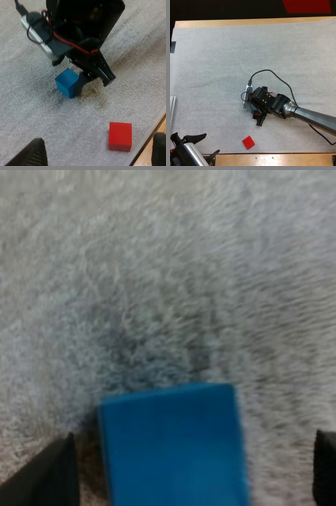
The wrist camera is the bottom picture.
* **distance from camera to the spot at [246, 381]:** 159 millimetres
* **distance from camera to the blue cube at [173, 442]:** 109 millimetres
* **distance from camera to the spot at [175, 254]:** 155 millimetres
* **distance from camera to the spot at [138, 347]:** 151 millimetres
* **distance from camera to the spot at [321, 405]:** 165 millimetres
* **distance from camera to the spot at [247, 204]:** 161 millimetres
